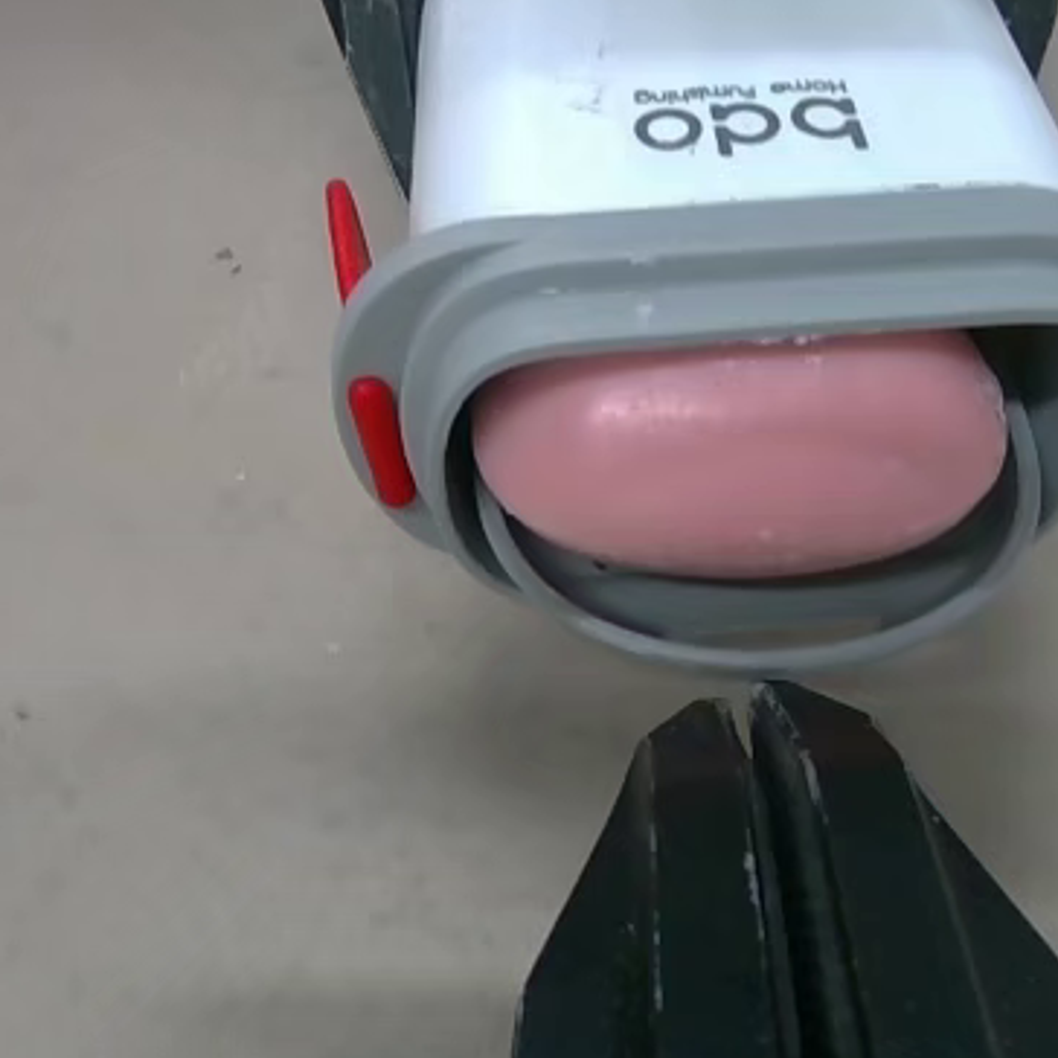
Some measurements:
Provide the 3D position vector of the pink soap bar in the camera's frame, axes x forward, y left, z up, in centimetres.
Answer:
9.5, -0.7, 1.3
Tell me the coordinates of the red latch in the camera's frame of reference, where the axes are x forward, y left, z up, in centimetres.
Answer:
13.0, 3.3, 4.2
